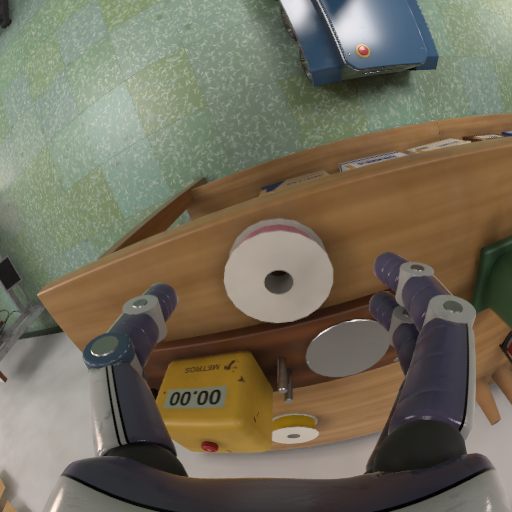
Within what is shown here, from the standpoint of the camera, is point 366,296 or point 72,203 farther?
point 72,203

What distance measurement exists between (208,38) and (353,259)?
1047mm

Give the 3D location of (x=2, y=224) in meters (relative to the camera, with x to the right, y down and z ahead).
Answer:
(-1.910, -0.237, 1.169)

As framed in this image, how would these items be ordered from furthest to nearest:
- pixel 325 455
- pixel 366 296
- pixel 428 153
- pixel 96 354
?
1. pixel 325 455
2. pixel 366 296
3. pixel 428 153
4. pixel 96 354

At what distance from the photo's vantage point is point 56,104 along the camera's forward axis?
821mm

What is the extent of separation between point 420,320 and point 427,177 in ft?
0.547

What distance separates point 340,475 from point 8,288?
2378mm

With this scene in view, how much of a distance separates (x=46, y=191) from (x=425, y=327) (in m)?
1.655

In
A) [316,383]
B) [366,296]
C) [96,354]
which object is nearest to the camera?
[96,354]

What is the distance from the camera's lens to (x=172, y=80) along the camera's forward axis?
2.655 feet

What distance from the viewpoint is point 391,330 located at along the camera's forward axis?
0.340ft

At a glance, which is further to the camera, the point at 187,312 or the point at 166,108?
the point at 166,108

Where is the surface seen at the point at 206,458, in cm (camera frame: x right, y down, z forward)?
(-13.2, 54.0, 50.2)

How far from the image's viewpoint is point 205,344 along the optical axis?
0.260 metres

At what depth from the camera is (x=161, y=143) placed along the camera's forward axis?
37.09 inches

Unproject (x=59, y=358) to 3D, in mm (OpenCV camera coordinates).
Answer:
(-1272, 663, 1164)

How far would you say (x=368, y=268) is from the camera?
0.726 feet

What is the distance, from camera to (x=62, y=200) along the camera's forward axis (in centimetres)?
107.8

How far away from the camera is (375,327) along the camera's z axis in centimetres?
23.1

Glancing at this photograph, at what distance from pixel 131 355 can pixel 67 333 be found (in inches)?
14.15

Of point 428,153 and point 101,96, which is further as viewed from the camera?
point 101,96

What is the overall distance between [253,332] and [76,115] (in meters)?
1.317

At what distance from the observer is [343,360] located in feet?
0.843
